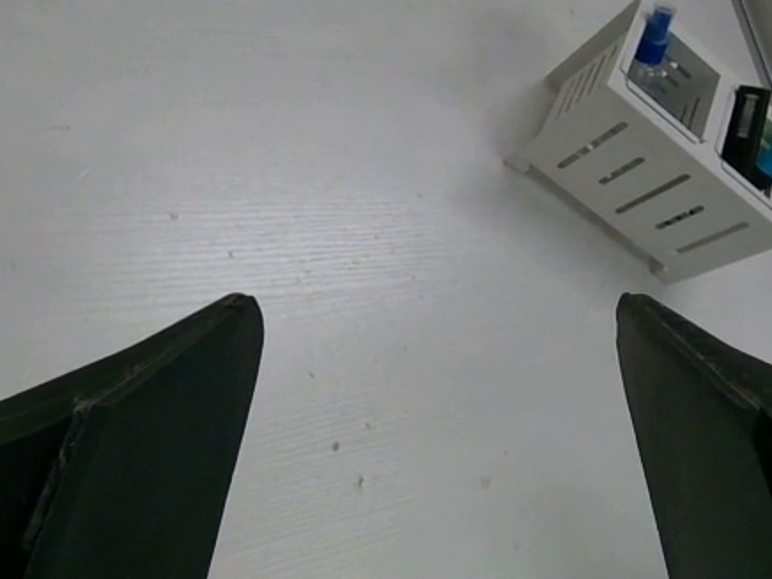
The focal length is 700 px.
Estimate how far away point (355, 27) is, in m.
0.53
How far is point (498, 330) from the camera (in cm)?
51.2
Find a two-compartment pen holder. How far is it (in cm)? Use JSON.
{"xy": [663, 151], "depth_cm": 48.8}
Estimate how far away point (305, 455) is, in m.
0.42
